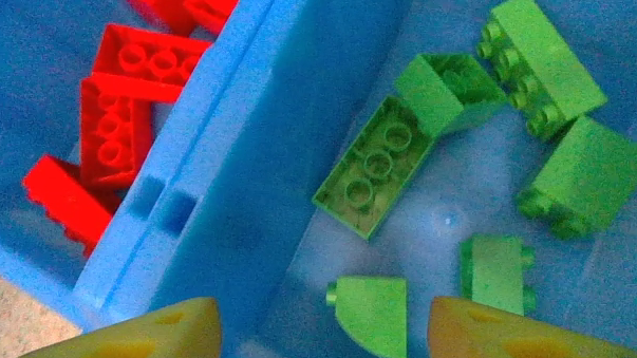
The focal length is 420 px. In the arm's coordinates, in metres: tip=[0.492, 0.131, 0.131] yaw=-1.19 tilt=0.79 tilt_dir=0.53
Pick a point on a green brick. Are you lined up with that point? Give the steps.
Green brick: at (366, 182)
Spot straight below the gripper: (351, 311)
Error right in the image ≈ 0.008 m
Error up in the image ≈ 0.055 m
Image right, in the arm's axes = (cos(yaw), sin(yaw)) = (cos(-1.19), sin(-1.19)) = (0.372, -0.928)
Image up, in the arm's axes = (-sin(yaw), cos(yaw)) = (0.928, 0.372)
Move = error right × image right + error up × image up = 0.008 × (0.372, -0.928) + 0.055 × (0.928, 0.372) = (0.054, 0.013) m
Target = tip + move = (0.492, 0.131) + (0.054, 0.013) = (0.546, 0.144) m
Distance to move = √(0.054² + 0.013²) = 0.056 m
Lined up (within 0.02 m)? 0.056 ≥ 0.02, so no
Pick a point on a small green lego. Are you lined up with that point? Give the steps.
Small green lego: at (371, 303)
Spot straight below the gripper: (351, 311)
Error right in the image ≈ 0.008 m
Error up in the image ≈ 0.002 m
Image right, in the arm's axes = (cos(yaw), sin(yaw)) = (cos(-1.19), sin(-1.19)) = (0.372, -0.928)
Image up, in the arm's axes = (-sin(yaw), cos(yaw)) = (0.928, 0.372)
Move = error right × image right + error up × image up = 0.008 × (0.372, -0.928) + 0.002 × (0.928, 0.372) = (0.005, -0.007) m
Target = tip + move = (0.492, 0.131) + (0.005, -0.007) = (0.497, 0.124) m
Distance to move = √(0.005² + (-0.007)²) = 0.009 m
Lined up (within 0.02 m)? 0.009 < 0.02, so yes
